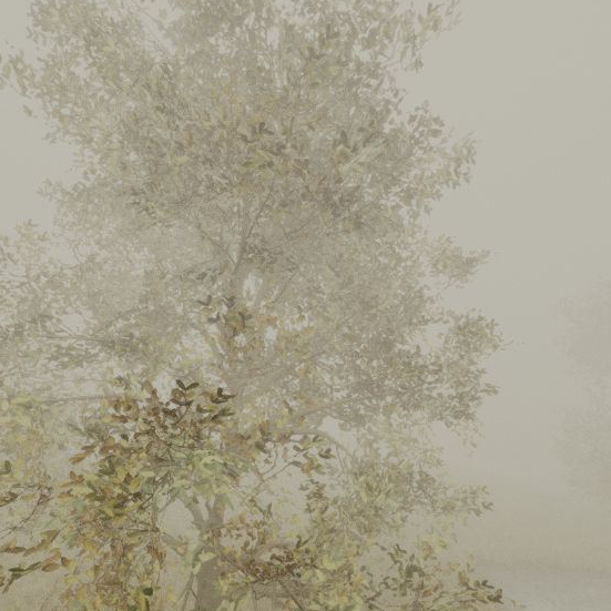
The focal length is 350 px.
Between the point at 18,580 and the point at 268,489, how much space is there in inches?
397

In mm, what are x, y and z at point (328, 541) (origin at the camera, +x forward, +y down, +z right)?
(5452, 3709, 355)

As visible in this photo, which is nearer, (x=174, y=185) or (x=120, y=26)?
(x=174, y=185)

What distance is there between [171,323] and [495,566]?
18.6 metres

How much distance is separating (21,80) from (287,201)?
15.8ft

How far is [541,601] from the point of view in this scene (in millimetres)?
13802

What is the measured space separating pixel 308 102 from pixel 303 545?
22.2 ft

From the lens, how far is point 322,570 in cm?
481

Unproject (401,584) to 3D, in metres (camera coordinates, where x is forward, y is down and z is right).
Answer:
(5.49, 4.41, 1.51)

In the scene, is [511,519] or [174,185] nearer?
[174,185]

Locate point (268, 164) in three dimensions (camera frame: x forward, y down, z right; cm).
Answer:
(472, -184, -49)

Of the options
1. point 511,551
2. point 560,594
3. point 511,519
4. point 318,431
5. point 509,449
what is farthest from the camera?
point 509,449

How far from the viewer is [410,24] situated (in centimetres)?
547

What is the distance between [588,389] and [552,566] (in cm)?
1494

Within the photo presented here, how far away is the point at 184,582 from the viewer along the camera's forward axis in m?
11.0

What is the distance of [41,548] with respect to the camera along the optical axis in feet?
12.8

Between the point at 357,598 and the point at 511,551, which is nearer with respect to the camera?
the point at 357,598

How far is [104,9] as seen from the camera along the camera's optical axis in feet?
21.7

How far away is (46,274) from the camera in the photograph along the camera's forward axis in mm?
7107

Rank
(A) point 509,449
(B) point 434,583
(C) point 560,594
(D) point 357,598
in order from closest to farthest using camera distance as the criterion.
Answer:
(D) point 357,598
(B) point 434,583
(C) point 560,594
(A) point 509,449

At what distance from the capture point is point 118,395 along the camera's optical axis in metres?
6.84

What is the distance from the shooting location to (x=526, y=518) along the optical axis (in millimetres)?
23627
